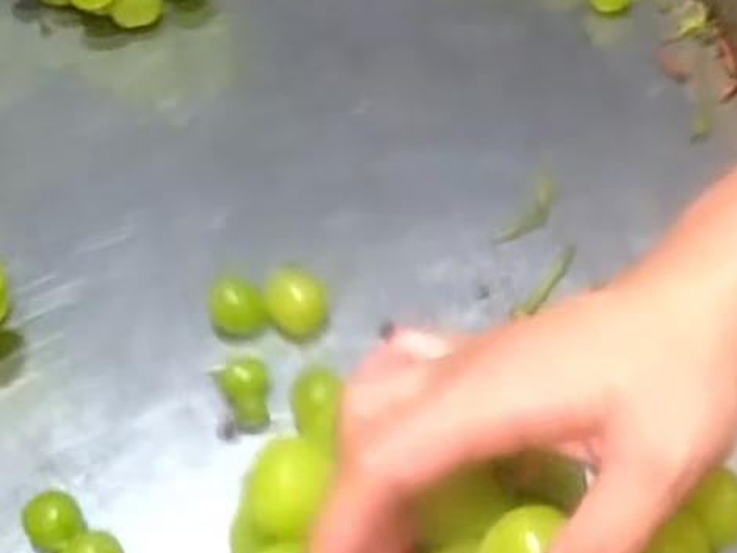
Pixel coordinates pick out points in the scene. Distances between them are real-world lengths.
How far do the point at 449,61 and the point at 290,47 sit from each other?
8.7cm

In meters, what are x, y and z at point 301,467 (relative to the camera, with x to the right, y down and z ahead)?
(-0.018, 0.054, 0.307)

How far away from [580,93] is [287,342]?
0.696 feet

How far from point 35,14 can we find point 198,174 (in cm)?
14.4

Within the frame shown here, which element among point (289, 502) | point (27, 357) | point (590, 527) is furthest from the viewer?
point (27, 357)

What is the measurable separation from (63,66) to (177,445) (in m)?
0.241

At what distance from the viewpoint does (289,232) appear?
51.9 centimetres

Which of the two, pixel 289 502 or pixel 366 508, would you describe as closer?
pixel 366 508

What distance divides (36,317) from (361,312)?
0.142 metres

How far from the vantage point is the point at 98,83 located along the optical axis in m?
0.578

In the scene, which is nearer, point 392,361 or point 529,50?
point 392,361

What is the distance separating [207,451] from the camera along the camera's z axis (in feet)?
1.473

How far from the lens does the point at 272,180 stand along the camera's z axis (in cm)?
54.2

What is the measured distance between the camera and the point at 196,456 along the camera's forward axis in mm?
448

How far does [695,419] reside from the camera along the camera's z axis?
0.266 meters

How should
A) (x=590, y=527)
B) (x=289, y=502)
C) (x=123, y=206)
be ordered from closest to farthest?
1. (x=590, y=527)
2. (x=289, y=502)
3. (x=123, y=206)

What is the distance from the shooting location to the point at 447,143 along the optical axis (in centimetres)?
54.7

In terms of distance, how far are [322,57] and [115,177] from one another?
0.131 metres

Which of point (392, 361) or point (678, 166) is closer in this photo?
point (392, 361)

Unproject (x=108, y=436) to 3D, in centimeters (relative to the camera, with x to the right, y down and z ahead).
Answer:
(-10.5, 6.5, 45.4)

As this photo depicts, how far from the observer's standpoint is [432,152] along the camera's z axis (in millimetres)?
543

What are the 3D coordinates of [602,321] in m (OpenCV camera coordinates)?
(0.062, 0.012, 0.283)

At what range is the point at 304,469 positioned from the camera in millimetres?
307
